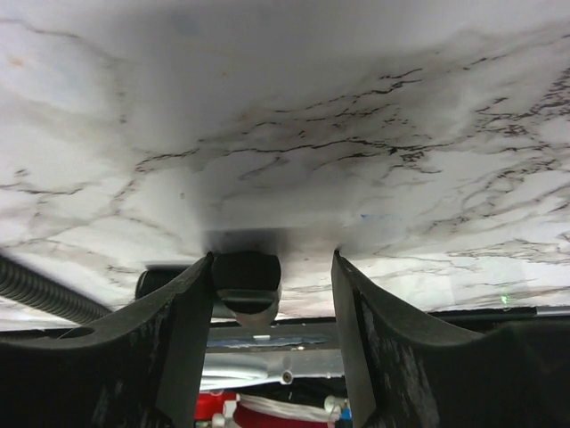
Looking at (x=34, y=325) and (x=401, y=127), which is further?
(x=34, y=325)

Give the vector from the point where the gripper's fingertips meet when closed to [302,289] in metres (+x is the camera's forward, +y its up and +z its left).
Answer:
(0.046, -0.021, -0.014)

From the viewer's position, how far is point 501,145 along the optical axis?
0.285 ft

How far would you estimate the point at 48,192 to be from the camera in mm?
102

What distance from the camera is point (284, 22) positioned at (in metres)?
0.06

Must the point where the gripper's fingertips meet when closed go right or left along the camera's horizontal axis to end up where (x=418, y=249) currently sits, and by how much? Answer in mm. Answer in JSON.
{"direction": "right", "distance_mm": 61}

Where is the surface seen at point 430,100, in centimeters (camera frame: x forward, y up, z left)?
(7.3, 2.4, -3.0)

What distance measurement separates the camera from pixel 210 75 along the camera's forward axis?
0.07m

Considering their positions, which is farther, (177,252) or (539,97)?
(177,252)

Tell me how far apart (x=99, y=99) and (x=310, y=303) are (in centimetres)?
18.0

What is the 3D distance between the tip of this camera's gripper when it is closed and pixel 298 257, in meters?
0.01

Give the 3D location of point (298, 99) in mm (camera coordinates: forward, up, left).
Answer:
(73, 24, -2)

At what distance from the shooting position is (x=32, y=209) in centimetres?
11.2

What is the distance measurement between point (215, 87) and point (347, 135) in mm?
32

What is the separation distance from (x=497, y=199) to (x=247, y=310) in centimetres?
9.8

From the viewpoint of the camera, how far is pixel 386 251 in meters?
0.15

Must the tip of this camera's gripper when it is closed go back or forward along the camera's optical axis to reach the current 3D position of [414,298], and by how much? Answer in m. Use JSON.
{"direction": "forward", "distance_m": 0.065}

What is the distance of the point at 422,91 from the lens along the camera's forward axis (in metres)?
0.07

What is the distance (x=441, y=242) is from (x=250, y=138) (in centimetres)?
9.5

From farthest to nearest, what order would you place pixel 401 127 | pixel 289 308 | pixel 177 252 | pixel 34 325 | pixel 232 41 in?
pixel 34 325 → pixel 289 308 → pixel 177 252 → pixel 401 127 → pixel 232 41

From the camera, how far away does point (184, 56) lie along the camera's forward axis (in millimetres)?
63

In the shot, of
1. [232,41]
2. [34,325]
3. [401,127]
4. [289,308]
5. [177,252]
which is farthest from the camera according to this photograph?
[34,325]

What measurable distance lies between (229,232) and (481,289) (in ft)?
0.52

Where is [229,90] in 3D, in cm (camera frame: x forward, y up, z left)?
(7.0, 2.5, 1.2)

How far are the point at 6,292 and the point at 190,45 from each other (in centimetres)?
15.7

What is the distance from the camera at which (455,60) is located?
65 mm
